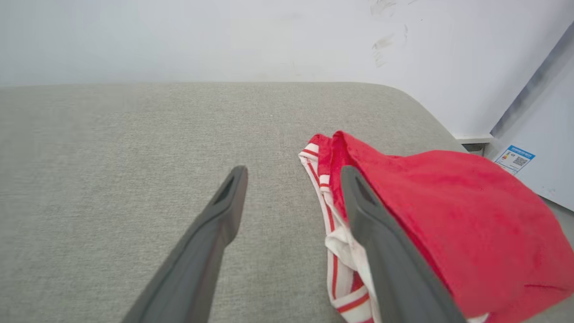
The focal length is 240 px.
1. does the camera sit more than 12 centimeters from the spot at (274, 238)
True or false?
True.
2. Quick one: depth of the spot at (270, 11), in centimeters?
46.9 centimeters.
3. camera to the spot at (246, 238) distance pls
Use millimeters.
185 millimeters.
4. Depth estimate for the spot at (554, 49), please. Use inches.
22.8 inches.
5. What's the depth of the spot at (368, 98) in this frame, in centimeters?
37.2 centimeters.
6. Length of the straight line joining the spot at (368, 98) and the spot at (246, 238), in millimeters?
294 millimeters.
